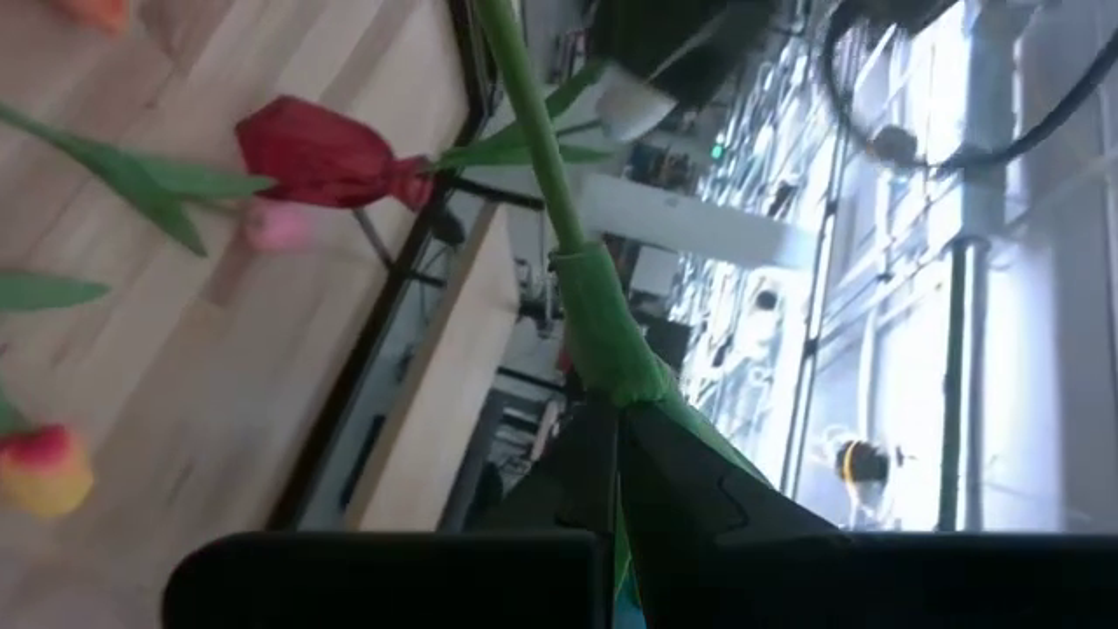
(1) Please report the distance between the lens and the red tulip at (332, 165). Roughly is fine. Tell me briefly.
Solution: The red tulip at (332, 165) lies at roughly 0.35 m from the camera.
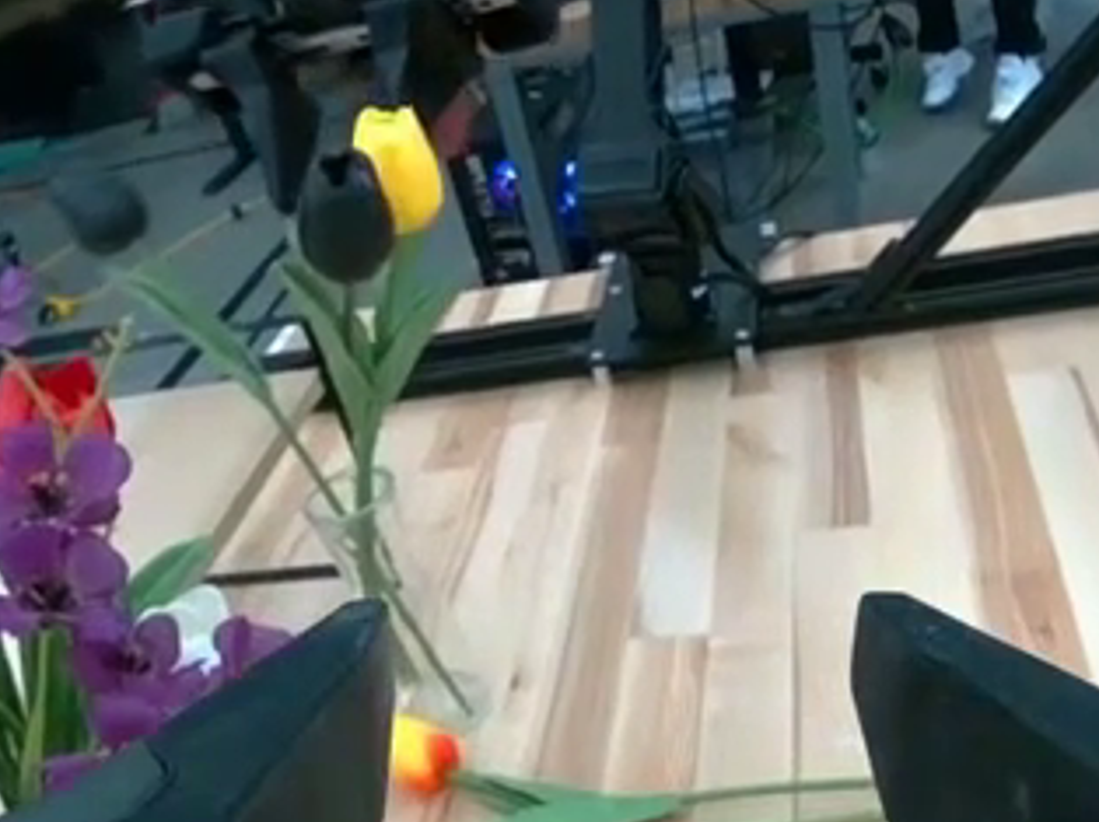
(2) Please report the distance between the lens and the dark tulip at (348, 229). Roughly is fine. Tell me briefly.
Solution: The dark tulip at (348, 229) lies at roughly 0.37 m from the camera.
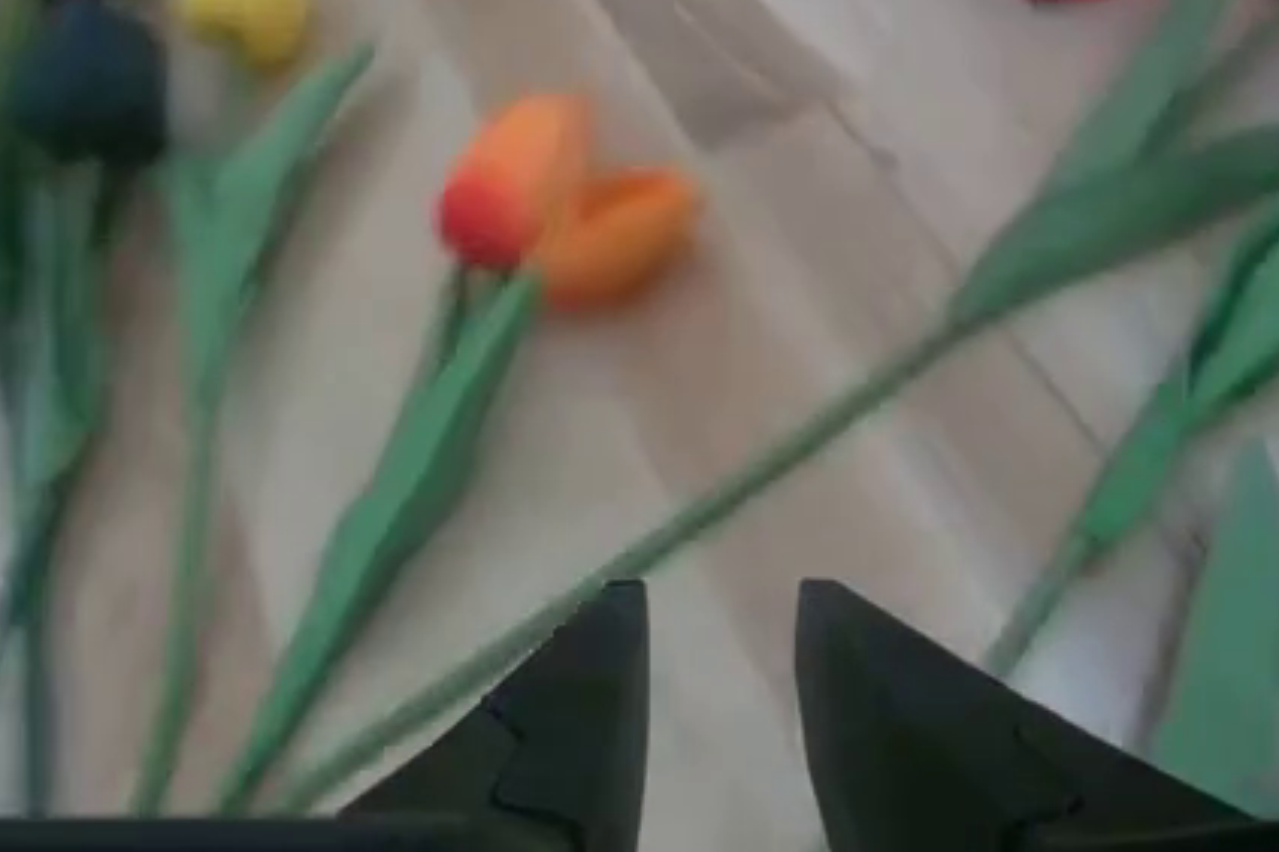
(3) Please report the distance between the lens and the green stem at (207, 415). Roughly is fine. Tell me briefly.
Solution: The green stem at (207, 415) lies at roughly 0.23 m from the camera.
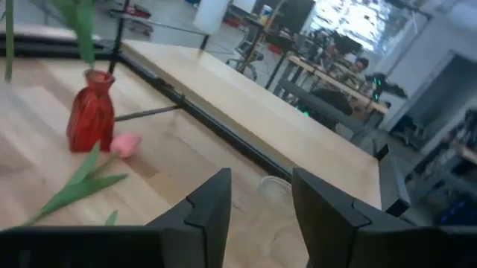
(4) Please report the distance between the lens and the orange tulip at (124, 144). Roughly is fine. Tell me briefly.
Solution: The orange tulip at (124, 144) lies at roughly 0.35 m from the camera.
